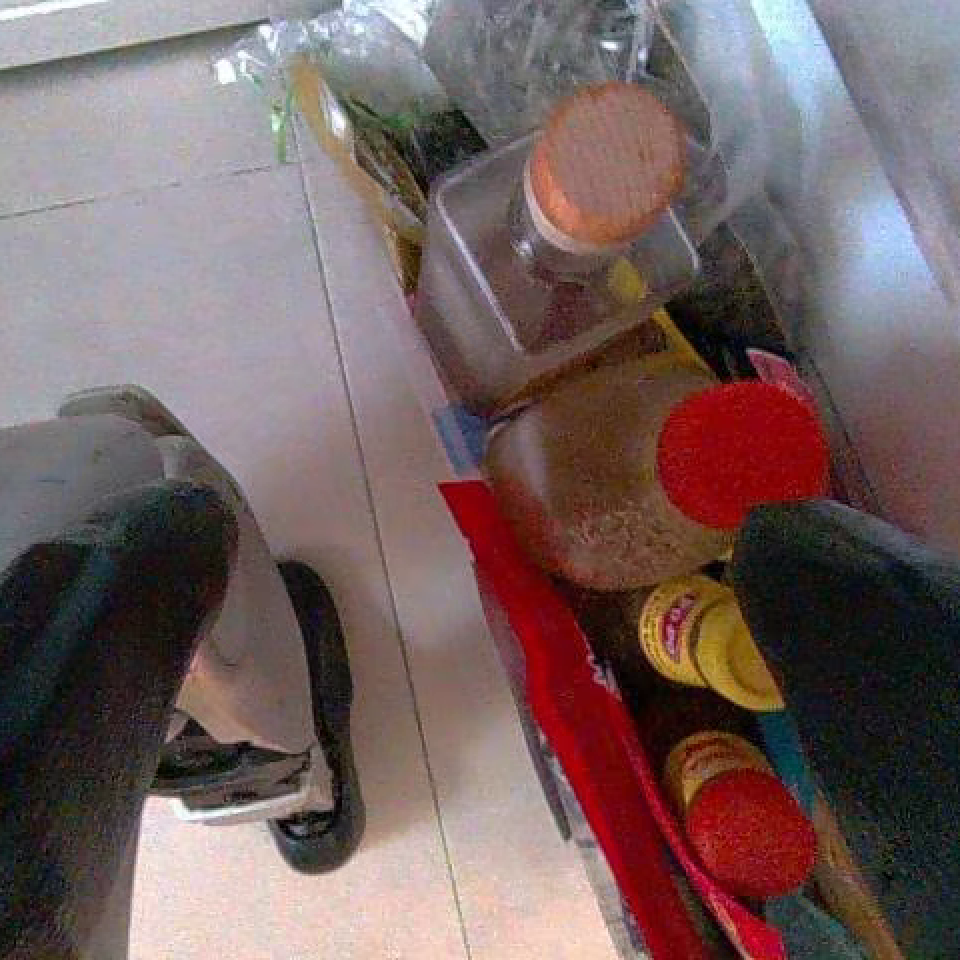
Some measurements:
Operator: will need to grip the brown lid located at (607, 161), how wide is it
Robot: Just about 1.1in.
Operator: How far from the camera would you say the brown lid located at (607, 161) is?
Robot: Looks like 6.1in.
